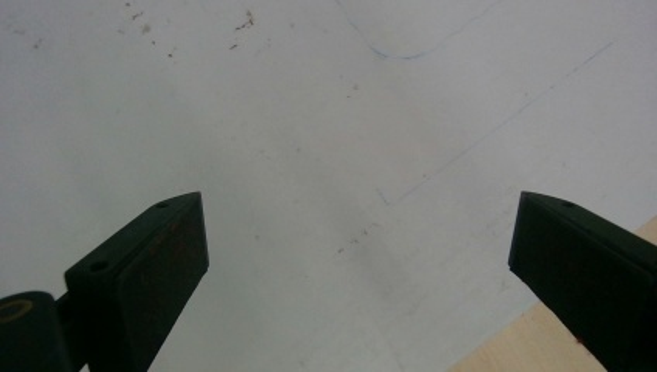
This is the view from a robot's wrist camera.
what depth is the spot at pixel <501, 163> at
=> 9.2in.
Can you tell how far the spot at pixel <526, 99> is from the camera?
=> 9.3in.
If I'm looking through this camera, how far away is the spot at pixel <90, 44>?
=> 8.5in.
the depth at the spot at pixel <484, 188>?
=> 9.2in.
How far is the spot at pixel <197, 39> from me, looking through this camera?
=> 8.7in.
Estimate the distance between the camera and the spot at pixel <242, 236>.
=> 8.8in.
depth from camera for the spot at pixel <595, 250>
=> 2.7in.
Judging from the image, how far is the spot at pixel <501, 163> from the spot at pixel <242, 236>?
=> 7.3in.
